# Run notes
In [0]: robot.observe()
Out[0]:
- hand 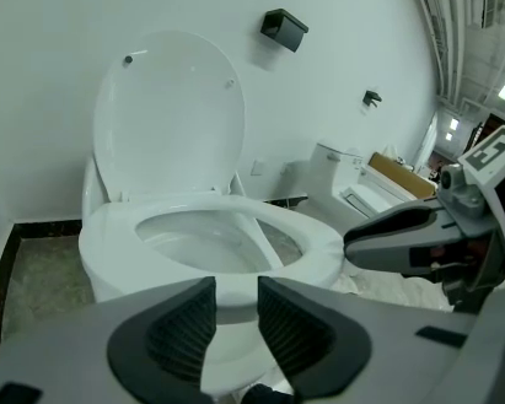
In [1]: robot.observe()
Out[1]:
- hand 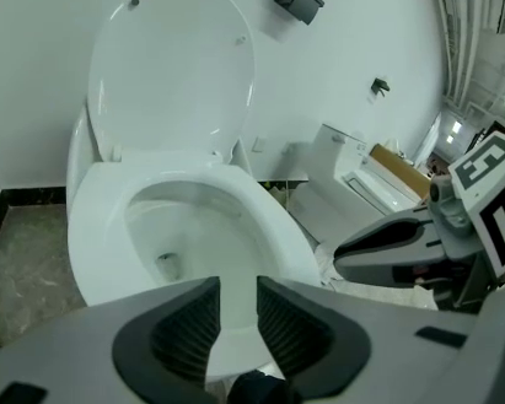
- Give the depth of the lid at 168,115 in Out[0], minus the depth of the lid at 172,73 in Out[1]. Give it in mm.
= 57
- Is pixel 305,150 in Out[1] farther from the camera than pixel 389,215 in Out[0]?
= Yes
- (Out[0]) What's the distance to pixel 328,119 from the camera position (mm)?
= 1187
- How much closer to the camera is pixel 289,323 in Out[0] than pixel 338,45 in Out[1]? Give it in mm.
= 720
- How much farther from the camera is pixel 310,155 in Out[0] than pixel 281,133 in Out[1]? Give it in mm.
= 249
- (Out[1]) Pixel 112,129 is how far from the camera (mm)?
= 295
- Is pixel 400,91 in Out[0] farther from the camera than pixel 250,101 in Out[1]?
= Yes
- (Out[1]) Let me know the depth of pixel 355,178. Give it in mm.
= 887
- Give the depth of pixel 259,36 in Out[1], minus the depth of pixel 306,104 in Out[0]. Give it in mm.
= -403
